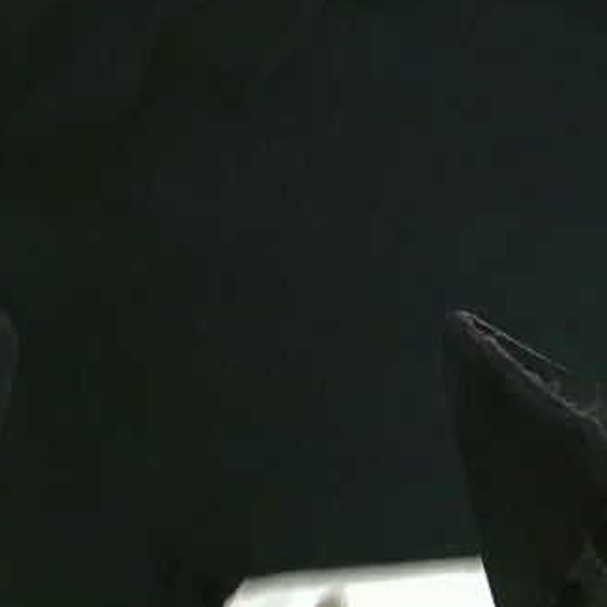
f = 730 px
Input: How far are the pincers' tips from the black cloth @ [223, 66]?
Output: 164 millimeters.
